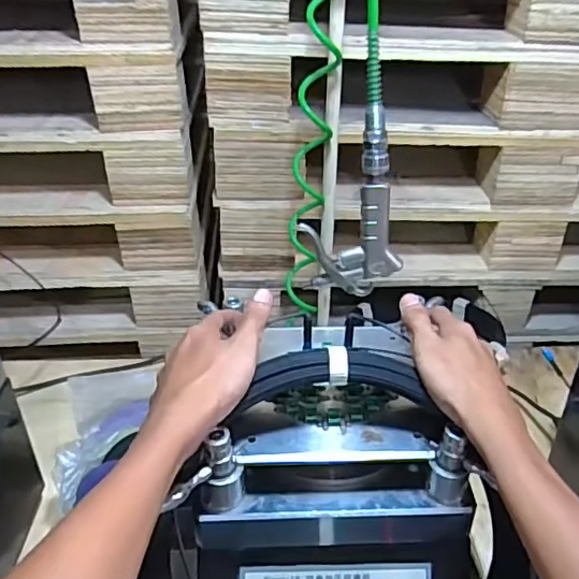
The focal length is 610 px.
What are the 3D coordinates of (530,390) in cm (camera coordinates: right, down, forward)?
(37.7, 15.8, 92.4)

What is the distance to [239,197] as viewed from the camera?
989mm

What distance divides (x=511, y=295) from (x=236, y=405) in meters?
0.776

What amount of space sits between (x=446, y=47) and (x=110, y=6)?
1.608 feet

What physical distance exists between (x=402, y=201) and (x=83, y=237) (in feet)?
1.936

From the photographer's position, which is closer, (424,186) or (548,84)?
(548,84)

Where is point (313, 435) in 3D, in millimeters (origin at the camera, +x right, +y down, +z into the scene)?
(19, 116, 478)

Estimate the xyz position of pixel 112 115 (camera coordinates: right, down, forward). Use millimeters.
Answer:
(-261, -257, 936)

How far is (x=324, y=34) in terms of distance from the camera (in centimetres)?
81.8

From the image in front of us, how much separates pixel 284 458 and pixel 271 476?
0.027m

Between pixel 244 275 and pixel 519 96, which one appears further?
pixel 244 275

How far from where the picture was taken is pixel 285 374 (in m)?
0.457

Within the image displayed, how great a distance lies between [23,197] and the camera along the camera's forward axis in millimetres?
1024

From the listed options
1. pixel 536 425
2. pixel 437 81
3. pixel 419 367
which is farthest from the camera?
pixel 437 81

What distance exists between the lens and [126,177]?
980 mm

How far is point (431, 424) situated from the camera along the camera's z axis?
480 millimetres

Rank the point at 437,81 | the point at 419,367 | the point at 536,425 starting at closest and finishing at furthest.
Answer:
the point at 419,367
the point at 536,425
the point at 437,81

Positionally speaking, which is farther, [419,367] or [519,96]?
[519,96]

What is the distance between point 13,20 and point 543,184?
1166 millimetres

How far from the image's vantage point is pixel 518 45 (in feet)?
2.896

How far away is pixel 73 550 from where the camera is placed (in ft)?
0.933

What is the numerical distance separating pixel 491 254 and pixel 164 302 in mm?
587

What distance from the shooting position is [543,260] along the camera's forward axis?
1.052 meters
